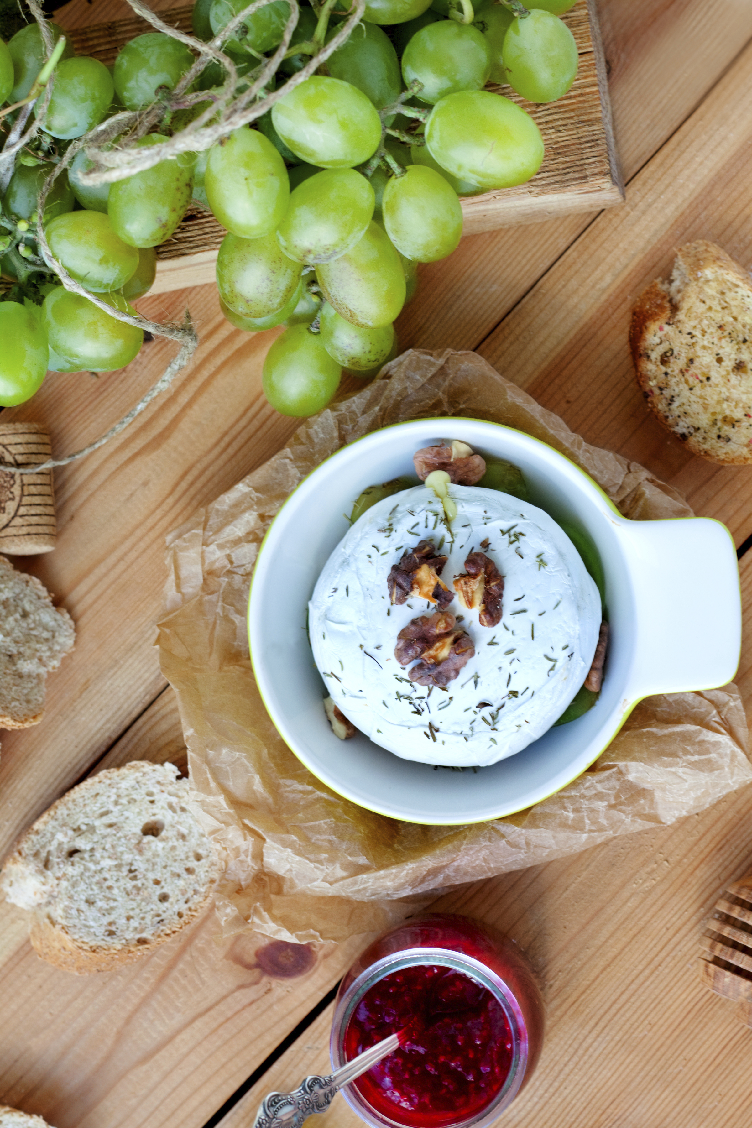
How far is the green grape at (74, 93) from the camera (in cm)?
73.3
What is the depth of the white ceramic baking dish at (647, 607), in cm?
75.0
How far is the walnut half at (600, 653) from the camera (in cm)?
75.6
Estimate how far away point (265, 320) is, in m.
0.774
